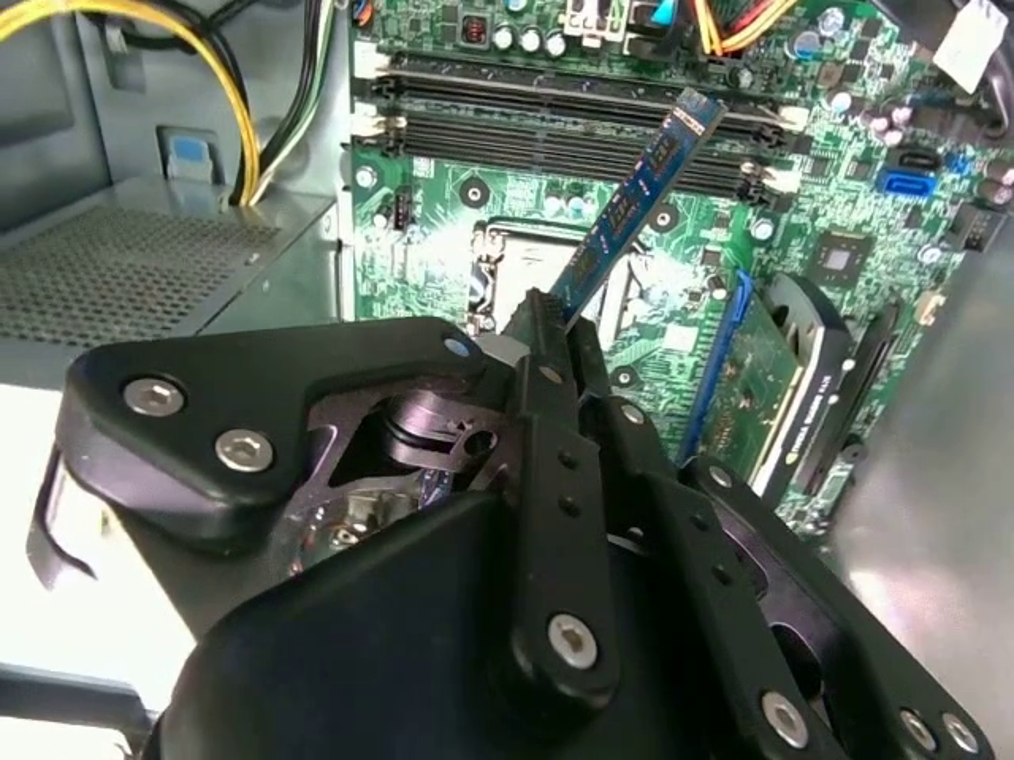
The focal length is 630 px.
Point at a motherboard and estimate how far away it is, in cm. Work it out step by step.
Location: (772, 300)
Edge pixels: (353, 39), (935, 316)
Apparent span = √((935 − 353)² + (316 − 39)²) = 645 px
Actual span ≈ 25.2 cm
Depth = focal length × actual span ÷ apparent span = 630 × 25.2 ÷ 645 = 24.6 cm
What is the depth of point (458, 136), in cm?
23.5
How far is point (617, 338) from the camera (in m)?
0.28
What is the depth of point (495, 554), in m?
0.08
